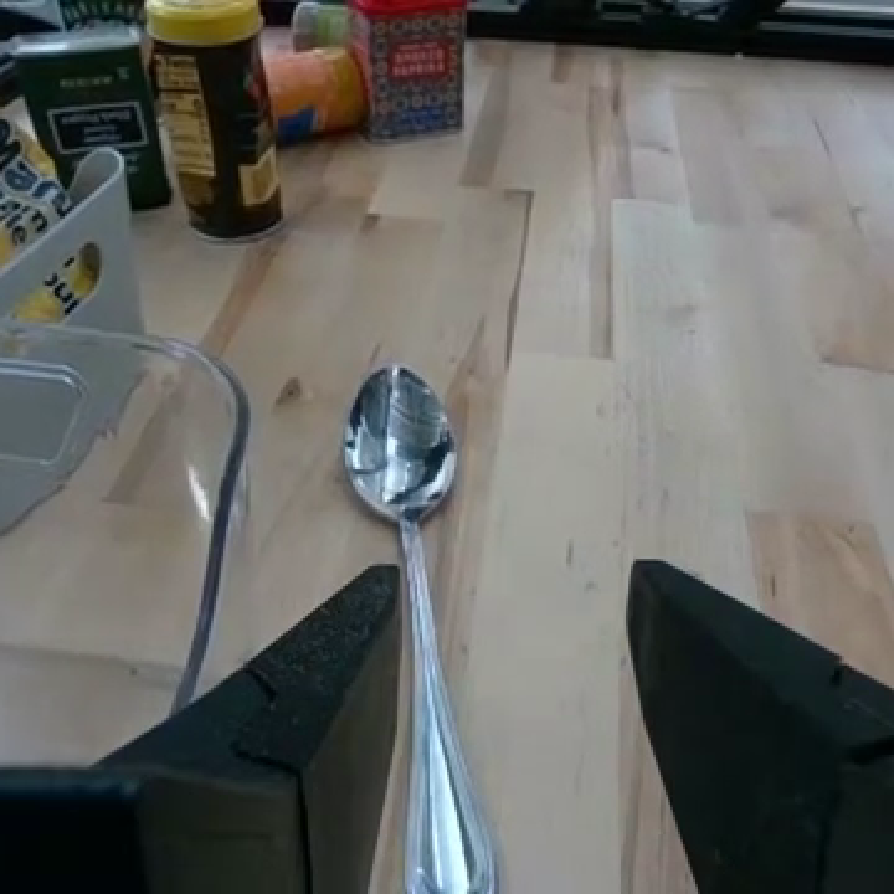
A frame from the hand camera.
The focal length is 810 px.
The lateral offset of the spoon at (401, 455) from the gripper fingertips is 2.5 centimeters to the left.
The fingertips would draw level with the spoon at (401, 455) after a forward move of 15.7 centimeters.
